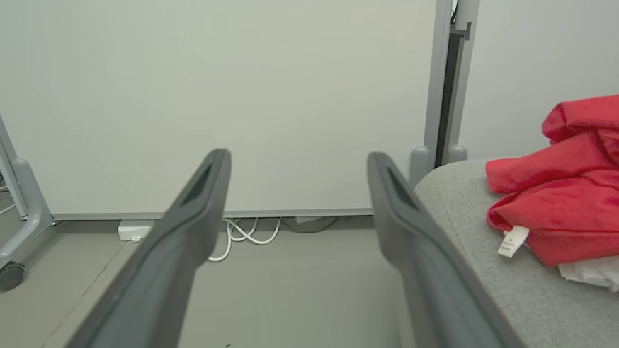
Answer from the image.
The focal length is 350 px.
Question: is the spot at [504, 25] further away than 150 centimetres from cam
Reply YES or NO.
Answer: NO

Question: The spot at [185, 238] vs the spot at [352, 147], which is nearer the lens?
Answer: the spot at [185, 238]

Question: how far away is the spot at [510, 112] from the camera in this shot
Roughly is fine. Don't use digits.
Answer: seventy-two centimetres

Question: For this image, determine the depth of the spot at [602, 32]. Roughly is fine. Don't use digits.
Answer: sixty-three centimetres

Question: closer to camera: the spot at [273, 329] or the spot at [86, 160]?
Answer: the spot at [273, 329]

